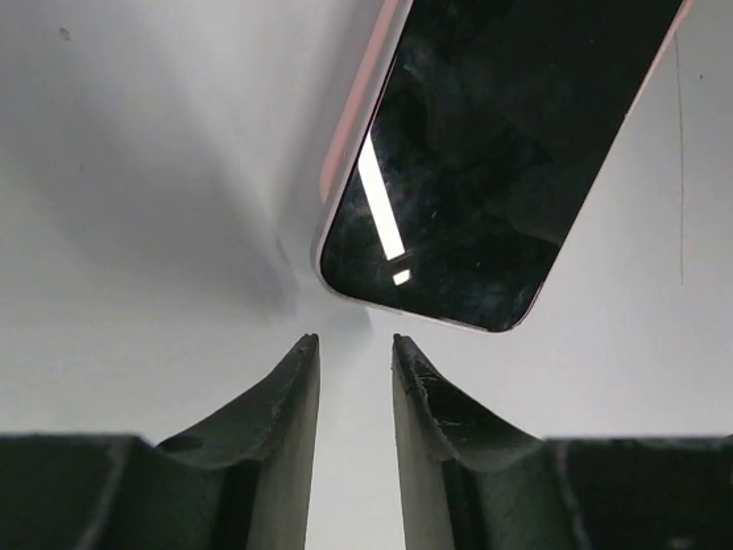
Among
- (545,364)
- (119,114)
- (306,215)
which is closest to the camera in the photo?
(119,114)

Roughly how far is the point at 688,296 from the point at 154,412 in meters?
0.198

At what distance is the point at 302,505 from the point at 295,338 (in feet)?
0.208

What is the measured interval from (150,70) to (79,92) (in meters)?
0.018

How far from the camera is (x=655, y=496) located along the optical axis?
0.032 meters

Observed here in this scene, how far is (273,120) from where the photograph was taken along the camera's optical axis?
13.7 centimetres

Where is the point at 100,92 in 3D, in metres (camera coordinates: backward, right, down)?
(-0.124, -0.065, -0.044)

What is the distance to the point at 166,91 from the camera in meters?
0.128

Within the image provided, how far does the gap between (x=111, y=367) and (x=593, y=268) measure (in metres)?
0.161

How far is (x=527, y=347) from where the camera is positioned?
187 mm

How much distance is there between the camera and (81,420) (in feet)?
0.500

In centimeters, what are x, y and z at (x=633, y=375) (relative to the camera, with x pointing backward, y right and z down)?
(-20.6, 10.7, 4.0)

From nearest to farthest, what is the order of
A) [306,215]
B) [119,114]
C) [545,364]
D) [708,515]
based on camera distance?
[708,515], [119,114], [306,215], [545,364]

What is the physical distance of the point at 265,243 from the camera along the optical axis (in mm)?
148

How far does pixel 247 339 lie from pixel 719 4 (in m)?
0.176

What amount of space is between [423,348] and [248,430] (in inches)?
4.03

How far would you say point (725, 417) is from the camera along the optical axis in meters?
0.231

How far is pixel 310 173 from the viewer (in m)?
0.144

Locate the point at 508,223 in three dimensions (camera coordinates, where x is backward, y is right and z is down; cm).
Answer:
(-14.9, 4.1, -1.5)

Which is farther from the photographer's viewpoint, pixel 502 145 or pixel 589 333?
pixel 589 333

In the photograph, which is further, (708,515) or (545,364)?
(545,364)

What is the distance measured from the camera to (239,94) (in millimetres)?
133

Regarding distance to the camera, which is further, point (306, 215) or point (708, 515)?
point (306, 215)
